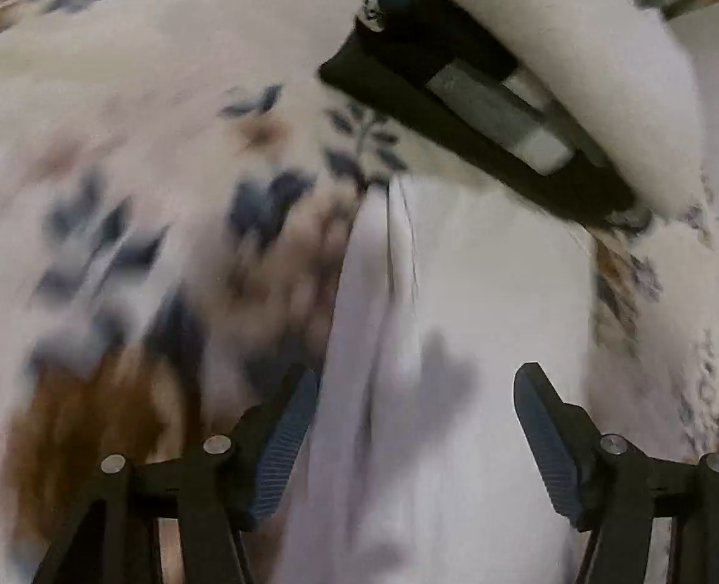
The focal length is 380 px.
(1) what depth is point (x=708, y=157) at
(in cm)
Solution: 53.3
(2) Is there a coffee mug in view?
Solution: No, there isn't.
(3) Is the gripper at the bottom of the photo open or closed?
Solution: It is open.
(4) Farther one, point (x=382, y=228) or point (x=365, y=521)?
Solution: point (x=382, y=228)
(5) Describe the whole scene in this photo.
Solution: A white piece of folded cloth lies on pale fabric with a blue and brown floral pattern. Dark gripper fingers reach in from the bottom edge, and a black and grey object beside something white and rounded is at the upper right. Parts of the picture are blurry.
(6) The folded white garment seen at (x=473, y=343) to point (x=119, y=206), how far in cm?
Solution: 19.0
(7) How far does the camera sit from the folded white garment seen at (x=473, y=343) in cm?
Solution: 20.3
